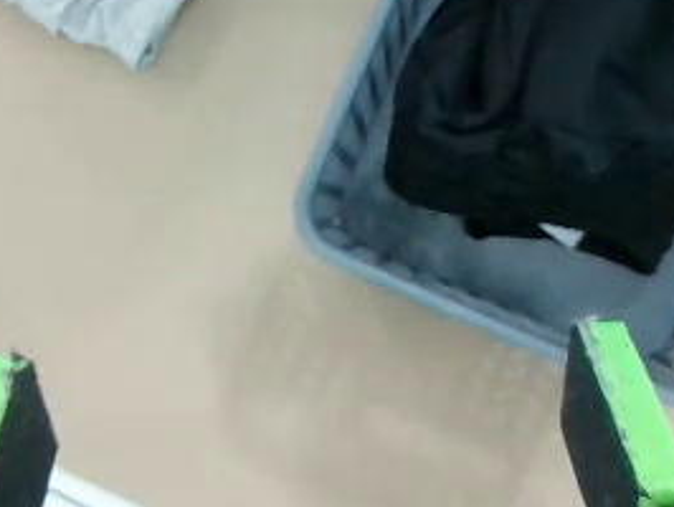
Prompt: How far away does the surface at (x=168, y=429) sit from the point where this was shot? Round it.
Response: 20 inches.

Prompt: Figure out the depth difference between the surface at (x=464, y=254) and the closer surface at (x=472, y=107)
Round it.
Response: 4 inches.

Prompt: At what distance from the camera does the surface at (x=480, y=206) appear? Round it.
Response: 16 inches.

Prompt: I want to know how far the surface at (x=62, y=249) is from the surface at (x=480, y=206). Round it.
Response: 10 inches.

